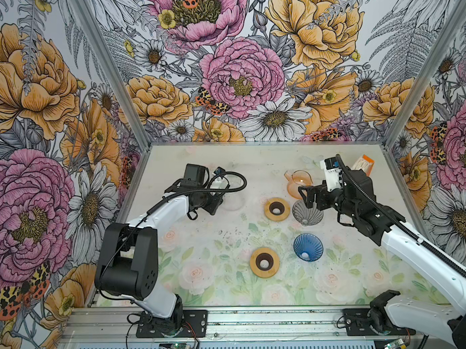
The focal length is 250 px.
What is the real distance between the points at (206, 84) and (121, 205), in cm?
61.7
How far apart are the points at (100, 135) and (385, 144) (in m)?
1.25
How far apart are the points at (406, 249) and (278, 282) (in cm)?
45.0
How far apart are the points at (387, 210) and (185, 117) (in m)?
0.92
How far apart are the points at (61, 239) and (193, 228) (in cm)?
39.2
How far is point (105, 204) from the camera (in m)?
0.96
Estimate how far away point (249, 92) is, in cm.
106.6
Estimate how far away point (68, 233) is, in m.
0.76
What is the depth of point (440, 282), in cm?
46.0
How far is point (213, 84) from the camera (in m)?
1.04
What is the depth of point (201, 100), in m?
1.09
